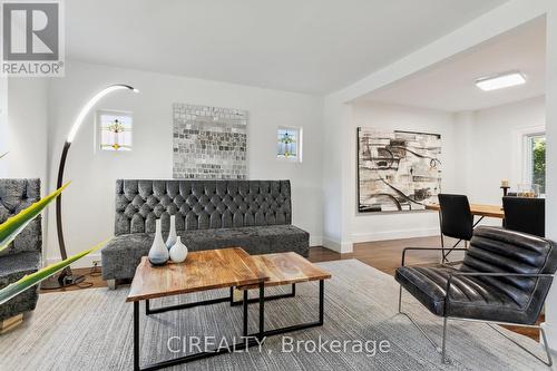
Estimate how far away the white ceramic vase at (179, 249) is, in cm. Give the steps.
Edge pixels: (178, 236), (178, 263)
Real size ~ 21.6 cm
Size in pixels = 263 - 236 = 27 px
Focal length ~ 270 px
Distance = focal length * real size / size in pixels = 270 * 21.6 / 27 = 216.0 cm
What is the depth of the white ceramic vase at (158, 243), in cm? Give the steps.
Edge pixels: (155, 220), (164, 264)
Real size ~ 34.8 cm
Size in pixels = sqrt((164 - 155)**2 + (264 - 220)**2) = 45 px
Distance = focal length * real size / size in pixels = 270 * 34.8 / 45 = 208.8 cm
